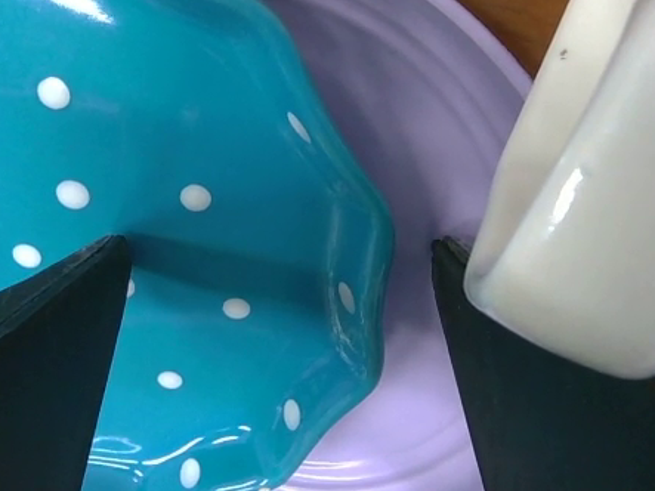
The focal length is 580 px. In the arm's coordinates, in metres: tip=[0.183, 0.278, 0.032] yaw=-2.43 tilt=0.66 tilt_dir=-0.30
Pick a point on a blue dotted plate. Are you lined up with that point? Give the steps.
Blue dotted plate: at (39, 86)
Going straight down, the gripper lands at: (277, 247)
Error right in the picture ≈ -0.048 m
Error up in the picture ≈ 0.043 m
Picture right, in the arm's axes = (cos(yaw), sin(yaw)) = (cos(-2.43), sin(-2.43)) = (-0.757, -0.653)
Picture up, in the arm's axes = (-sin(yaw), cos(yaw)) = (0.653, -0.757)
Move = error right · picture right + error up · picture up = -0.048 · (-0.757, -0.653) + 0.043 · (0.653, -0.757) = (0.064, -0.001) m
New position = tip + move = (0.183, 0.278) + (0.064, -0.001) = (0.247, 0.277) m
Distance to move = √(0.064² + (-0.001)²) = 0.064 m
Lined up (within 0.02 m)? 0.064 ≥ 0.02, so no
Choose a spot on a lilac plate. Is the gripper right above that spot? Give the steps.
Lilac plate: at (420, 87)
Going straight down, the gripper lands at: (277, 247)
Error right in the picture ≈ 0.030 m
Error up in the picture ≈ 0.040 m
Picture right, in the arm's axes = (cos(yaw), sin(yaw)) = (cos(-2.43), sin(-2.43)) = (-0.757, -0.653)
Picture up, in the arm's axes = (-sin(yaw), cos(yaw)) = (0.653, -0.757)
Move = error right · picture right + error up · picture up = 0.030 · (-0.757, -0.653) + 0.040 · (0.653, -0.757) = (0.003, -0.050) m
New position = tip + move = (0.183, 0.278) + (0.003, -0.050) = (0.186, 0.228) m
Distance to move = √(0.003² + (-0.050)²) = 0.050 m
Lined up (within 0.02 m)? 0.050 ≥ 0.02, so no
